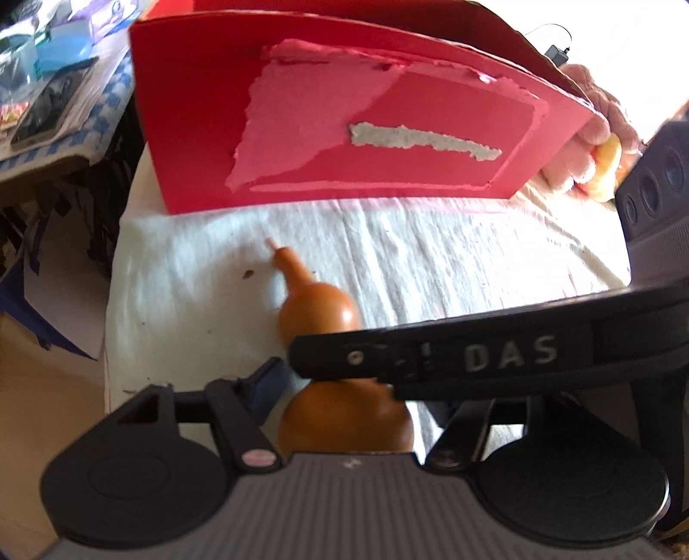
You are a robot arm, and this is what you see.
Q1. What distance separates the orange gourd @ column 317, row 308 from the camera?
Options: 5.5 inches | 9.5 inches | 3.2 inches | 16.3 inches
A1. 5.5 inches

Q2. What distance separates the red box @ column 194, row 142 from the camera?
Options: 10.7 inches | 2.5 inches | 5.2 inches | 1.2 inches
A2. 5.2 inches

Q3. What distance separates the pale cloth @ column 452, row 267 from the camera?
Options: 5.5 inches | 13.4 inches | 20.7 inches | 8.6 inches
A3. 8.6 inches

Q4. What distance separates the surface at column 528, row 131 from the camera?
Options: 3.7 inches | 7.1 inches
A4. 7.1 inches

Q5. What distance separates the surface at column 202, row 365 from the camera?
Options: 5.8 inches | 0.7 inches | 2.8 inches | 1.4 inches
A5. 5.8 inches

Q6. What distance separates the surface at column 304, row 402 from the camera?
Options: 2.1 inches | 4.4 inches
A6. 4.4 inches

